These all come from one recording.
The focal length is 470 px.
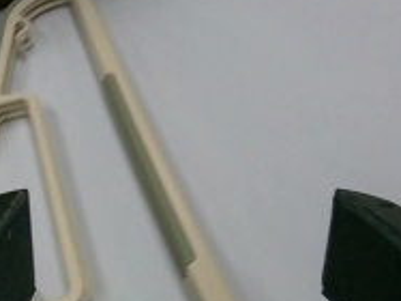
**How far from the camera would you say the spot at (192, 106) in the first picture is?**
The spot at (192, 106) in the first picture appears at a camera distance of 0.301 meters.

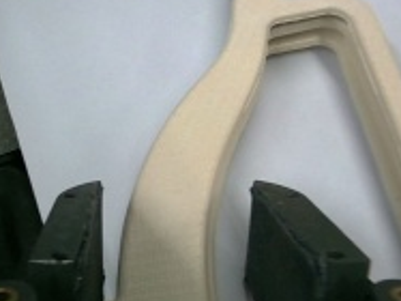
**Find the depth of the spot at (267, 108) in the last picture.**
The spot at (267, 108) in the last picture has a depth from the camera of 0.133 meters.

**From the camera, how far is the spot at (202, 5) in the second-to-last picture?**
The spot at (202, 5) in the second-to-last picture is at a depth of 0.387 meters.

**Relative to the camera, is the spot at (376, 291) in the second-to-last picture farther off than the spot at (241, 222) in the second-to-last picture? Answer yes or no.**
no

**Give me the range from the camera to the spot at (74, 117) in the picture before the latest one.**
The photo places the spot at (74, 117) in the picture before the latest one at a depth of 0.292 meters.

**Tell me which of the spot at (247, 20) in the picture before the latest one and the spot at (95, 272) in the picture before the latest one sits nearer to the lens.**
In the comparison between the spot at (247, 20) in the picture before the latest one and the spot at (95, 272) in the picture before the latest one, the closer to the camera is the spot at (95, 272) in the picture before the latest one.

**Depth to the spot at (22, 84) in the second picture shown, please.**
The distance from the camera to the spot at (22, 84) in the second picture shown is 0.144 meters.

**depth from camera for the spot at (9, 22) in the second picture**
Looking through the camera, the spot at (9, 22) in the second picture is about 0.158 meters away.

